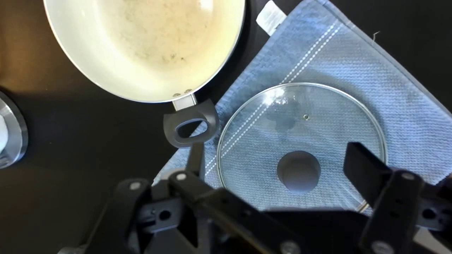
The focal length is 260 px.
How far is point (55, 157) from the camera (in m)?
0.495
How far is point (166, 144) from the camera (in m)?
0.452
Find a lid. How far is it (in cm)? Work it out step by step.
Pixel: (289, 131)
Endpoints: (218, 145), (385, 147)
Apparent span = √((385 − 218)² + (147 − 145)²) = 167 px
Real span ≈ 25.8 cm
Distance from the camera = focal length × real span ÷ apparent span = 260 × 25.8 ÷ 167 = 40.2 cm
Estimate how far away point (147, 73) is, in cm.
41.2
